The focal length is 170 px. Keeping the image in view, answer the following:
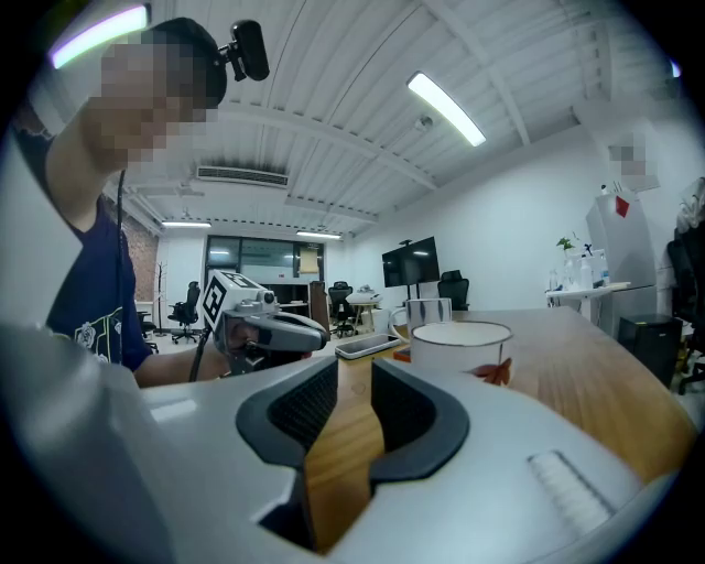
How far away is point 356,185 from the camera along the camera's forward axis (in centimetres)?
307.1

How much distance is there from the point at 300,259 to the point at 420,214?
357.9 cm

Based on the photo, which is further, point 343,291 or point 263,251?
point 263,251

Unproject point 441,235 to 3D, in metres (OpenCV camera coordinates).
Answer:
(1.542, -0.770, 2.804)

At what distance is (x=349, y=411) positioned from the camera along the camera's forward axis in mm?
150

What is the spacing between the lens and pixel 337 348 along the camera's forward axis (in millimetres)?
349

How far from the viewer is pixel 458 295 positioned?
2.263 m

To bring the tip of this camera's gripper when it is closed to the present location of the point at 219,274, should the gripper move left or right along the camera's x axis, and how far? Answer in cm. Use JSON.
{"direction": "left", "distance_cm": 20.0}

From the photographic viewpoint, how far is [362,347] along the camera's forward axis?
361mm

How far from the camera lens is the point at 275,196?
8.458ft

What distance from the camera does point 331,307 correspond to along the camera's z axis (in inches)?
156.91

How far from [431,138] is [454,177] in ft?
3.285

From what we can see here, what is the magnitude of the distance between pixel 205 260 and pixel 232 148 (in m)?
3.464

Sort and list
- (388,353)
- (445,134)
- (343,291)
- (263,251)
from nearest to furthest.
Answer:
(388,353), (445,134), (343,291), (263,251)

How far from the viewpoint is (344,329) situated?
3.408 m

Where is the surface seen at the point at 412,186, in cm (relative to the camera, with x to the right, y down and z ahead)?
(115.1, -188.0, 310.3)

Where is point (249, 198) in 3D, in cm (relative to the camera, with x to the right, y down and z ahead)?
(-207.3, -151.1, 269.3)

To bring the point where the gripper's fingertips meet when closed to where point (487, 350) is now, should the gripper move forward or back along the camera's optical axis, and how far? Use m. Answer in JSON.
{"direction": "back", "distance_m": 0.029}

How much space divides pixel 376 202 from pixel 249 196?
270.1cm

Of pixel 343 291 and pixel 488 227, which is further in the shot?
pixel 343 291

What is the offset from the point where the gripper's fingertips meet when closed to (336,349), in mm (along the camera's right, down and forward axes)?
(-38, 107, 239)

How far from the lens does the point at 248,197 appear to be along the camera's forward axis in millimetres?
2497

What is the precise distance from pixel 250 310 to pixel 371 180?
3344 millimetres

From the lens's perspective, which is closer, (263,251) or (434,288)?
(434,288)

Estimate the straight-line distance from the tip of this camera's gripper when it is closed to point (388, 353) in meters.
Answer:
0.261

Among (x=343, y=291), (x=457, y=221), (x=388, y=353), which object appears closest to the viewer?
(x=388, y=353)

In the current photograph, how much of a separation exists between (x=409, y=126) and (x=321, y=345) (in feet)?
8.846
